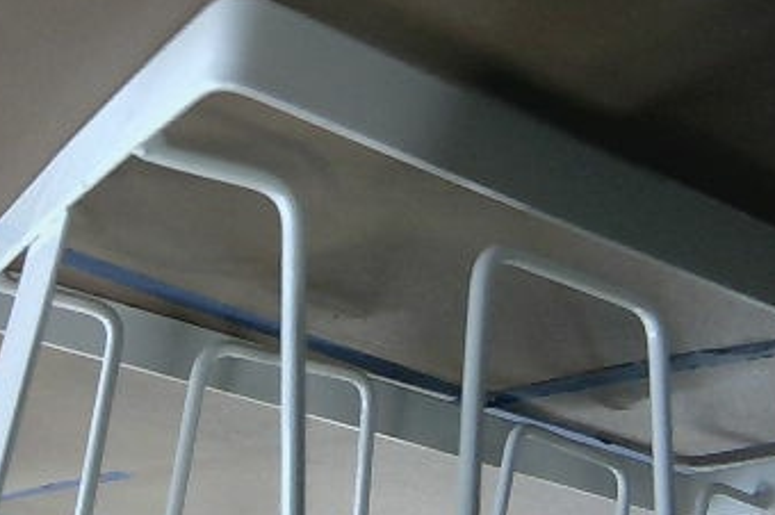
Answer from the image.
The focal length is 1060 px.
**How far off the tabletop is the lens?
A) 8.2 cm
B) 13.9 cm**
A

